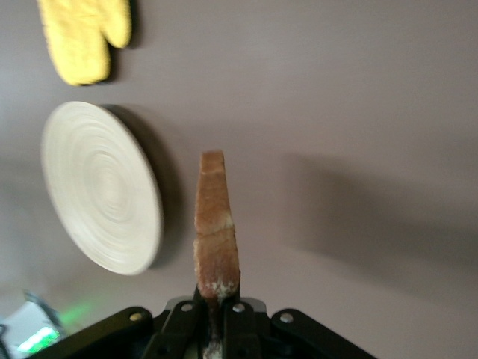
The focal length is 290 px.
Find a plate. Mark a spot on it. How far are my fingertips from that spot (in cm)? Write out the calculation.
Where the fingertips would meet: at (221, 286), depth ≈ 16.4 cm
Plate: at (101, 186), depth ≈ 50.4 cm
Forward = object depth - fingertip depth = 50.4 - 16.4 = 34.0 cm
Right of the fingertips ≈ -23.2 cm
Down from the fingertips ≈ -4.9 cm
Distance = √(forward² + right² + down²) = √(34.0² + (-23.2)² + (-4.9)²) = 41.5 cm
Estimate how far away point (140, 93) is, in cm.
41.7
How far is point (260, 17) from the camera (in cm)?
29.9
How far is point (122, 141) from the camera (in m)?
0.41
